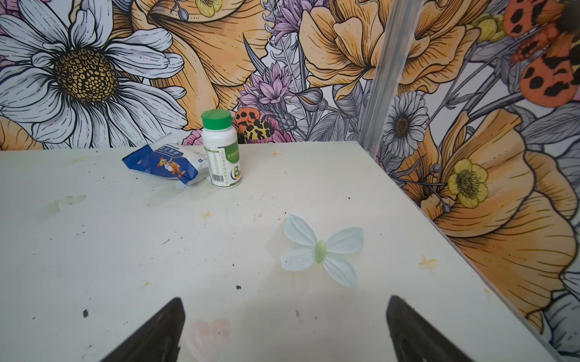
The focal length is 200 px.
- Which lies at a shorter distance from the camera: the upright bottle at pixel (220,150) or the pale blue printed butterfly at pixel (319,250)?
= pale blue printed butterfly
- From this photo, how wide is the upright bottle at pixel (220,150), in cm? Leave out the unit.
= 4.6
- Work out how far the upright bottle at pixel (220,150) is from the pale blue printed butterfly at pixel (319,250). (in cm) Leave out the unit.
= 18.6
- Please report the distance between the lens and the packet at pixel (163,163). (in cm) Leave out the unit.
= 32.2
